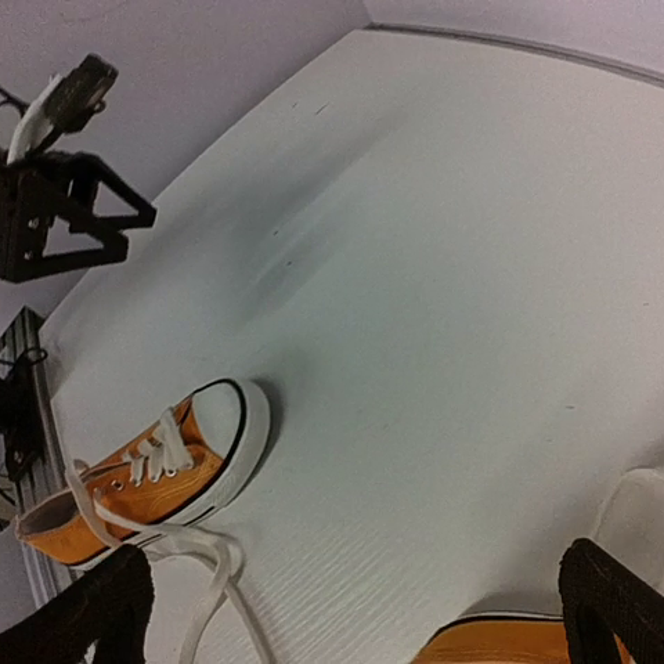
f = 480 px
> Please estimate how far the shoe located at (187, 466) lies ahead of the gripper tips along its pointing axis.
Still 18.1 centimetres.
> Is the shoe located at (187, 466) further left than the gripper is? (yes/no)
yes
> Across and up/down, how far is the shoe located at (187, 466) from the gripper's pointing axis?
Shift 12.3 centimetres left and 14.0 centimetres down.
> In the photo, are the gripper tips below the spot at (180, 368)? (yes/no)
Yes.
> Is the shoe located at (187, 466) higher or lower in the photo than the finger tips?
The shoe located at (187, 466) is higher in the photo.
